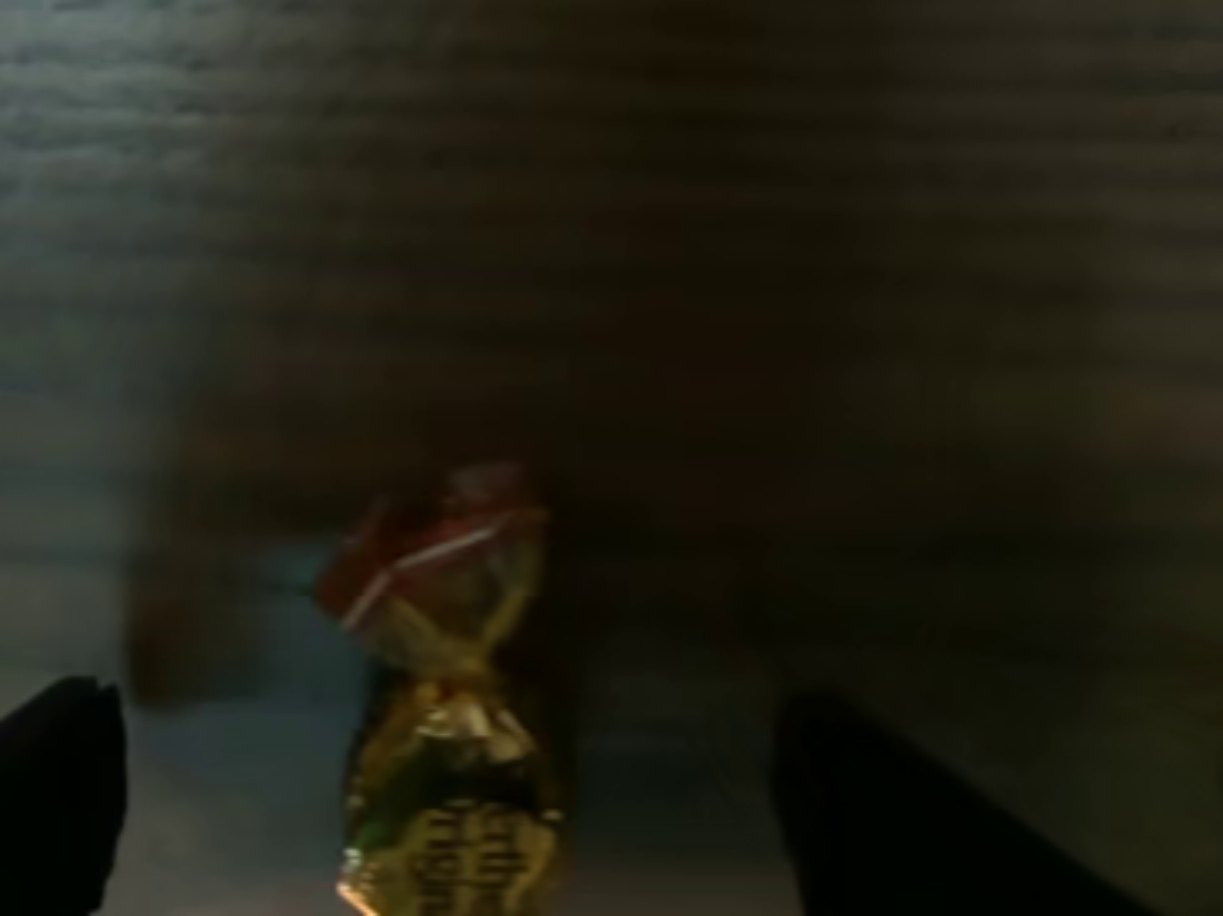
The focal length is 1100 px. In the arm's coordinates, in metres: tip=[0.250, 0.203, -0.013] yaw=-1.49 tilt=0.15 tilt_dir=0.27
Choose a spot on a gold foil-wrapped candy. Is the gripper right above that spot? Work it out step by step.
Gold foil-wrapped candy: at (444, 741)
Spot straight below the gripper: (467, 688)
Error right in the picture ~ -0.002 m
Error up in the picture ~ 0.000 m
Picture right, in the arm's axes = (cos(yaw), sin(yaw)) = (cos(-1.49), sin(-1.49)) = (0.081, -0.997)
Picture up, in the arm's axes = (-sin(yaw), cos(yaw)) = (0.997, 0.081)
Move = error right * picture right + error up * picture up = -0.002 * (0.081, -0.997) + 0.000 * (0.997, 0.081) = (0.000, 0.002) m
New position = tip + move = (0.250, 0.203) + (0.000, 0.002) = (0.250, 0.205) m
Distance to move = sqrt(0.000**2 + 0.002**2) = 0.002 m
Lined up (within 0.02 m)? 0.002 < 0.02, so yes
